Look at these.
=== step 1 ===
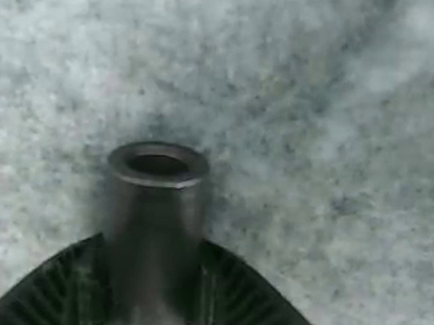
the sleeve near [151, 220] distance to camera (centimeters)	10.1
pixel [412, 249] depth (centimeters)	12.1
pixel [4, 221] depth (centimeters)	11.7
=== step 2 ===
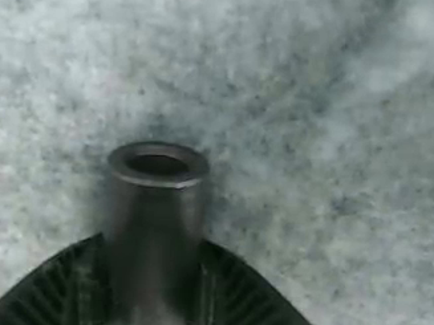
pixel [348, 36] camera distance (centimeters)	10.4
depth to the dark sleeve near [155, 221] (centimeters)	10.1
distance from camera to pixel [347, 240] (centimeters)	12.0
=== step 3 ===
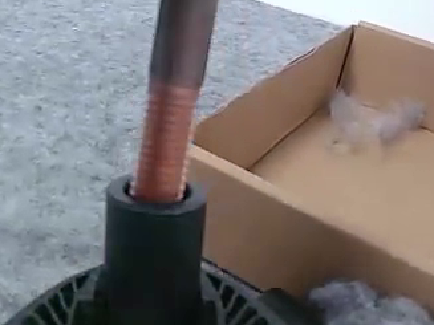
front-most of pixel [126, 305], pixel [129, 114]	pixel [126, 305]
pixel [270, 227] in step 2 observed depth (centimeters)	11.9
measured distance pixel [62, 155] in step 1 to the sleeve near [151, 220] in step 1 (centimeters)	2.4
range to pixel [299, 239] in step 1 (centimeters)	12.0
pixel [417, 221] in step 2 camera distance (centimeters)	11.9
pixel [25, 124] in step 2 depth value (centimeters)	11.0
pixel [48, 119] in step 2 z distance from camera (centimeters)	10.9
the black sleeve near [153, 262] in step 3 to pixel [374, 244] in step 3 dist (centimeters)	8.1
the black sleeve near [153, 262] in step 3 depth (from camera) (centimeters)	10.5
